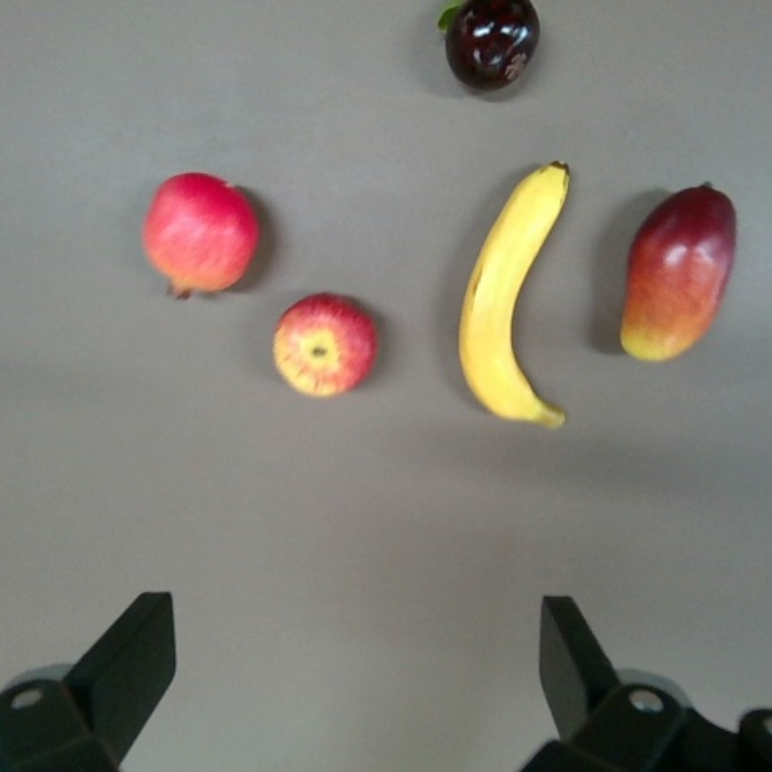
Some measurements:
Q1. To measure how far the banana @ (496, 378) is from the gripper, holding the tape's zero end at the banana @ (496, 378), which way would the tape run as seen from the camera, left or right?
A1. left

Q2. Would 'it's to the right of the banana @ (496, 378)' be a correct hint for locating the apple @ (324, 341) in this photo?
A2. no

